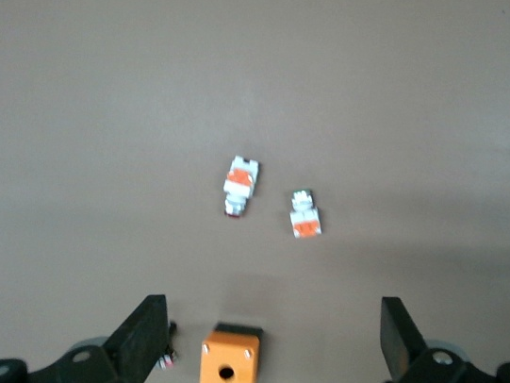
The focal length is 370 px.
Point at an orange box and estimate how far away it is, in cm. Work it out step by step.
Position in the image: (230, 354)
Endpoints: (201, 362), (257, 367)
Span in the image = √((257 - 201)² + (367 - 362)²) = 56 px
Physical span ≈ 7.6 cm
Distance = focal length · physical span / span in the image = 370 · 7.6 / 56 = 50.2 cm
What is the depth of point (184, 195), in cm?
54.0
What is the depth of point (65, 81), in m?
0.55
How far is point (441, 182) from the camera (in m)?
0.50
